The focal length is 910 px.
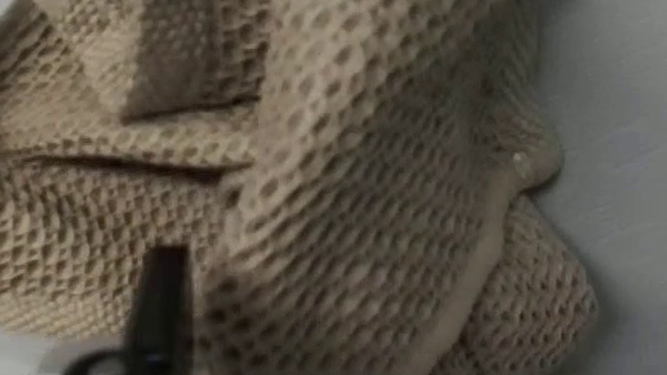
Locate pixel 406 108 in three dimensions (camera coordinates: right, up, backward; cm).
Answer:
(1.4, 1.5, -17.9)

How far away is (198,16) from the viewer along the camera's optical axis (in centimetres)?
21.8

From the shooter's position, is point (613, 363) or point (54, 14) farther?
point (613, 363)

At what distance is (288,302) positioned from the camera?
181 millimetres

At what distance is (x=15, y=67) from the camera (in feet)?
0.77

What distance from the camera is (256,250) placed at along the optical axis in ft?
0.58

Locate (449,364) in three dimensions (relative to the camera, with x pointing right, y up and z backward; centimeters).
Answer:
(2.6, -4.1, -21.5)

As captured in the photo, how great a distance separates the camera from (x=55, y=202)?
239 mm

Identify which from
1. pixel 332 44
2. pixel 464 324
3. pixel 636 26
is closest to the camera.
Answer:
pixel 332 44

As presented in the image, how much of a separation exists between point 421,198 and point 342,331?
0.03 metres

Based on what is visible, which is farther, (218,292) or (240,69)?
(240,69)

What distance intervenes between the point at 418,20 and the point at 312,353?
6.9 cm

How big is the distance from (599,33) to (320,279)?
106 millimetres

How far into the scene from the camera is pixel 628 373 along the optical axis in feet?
0.84

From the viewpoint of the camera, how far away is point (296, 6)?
0.17 metres

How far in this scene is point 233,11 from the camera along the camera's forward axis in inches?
8.67

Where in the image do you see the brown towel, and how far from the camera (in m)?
[384,95], 0.173 m

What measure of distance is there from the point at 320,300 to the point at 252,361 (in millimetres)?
18
